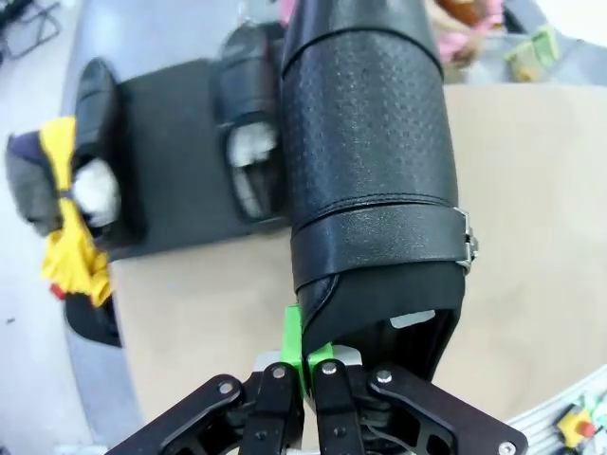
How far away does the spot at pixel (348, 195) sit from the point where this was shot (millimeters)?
116 mm

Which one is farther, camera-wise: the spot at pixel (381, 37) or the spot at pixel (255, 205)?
The spot at pixel (255, 205)

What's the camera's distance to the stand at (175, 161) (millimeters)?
426 mm

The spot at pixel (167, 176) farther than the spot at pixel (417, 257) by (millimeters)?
315 mm

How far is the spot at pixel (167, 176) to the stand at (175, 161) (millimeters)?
23 mm

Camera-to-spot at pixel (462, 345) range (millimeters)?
475 mm

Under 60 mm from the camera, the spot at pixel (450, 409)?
No

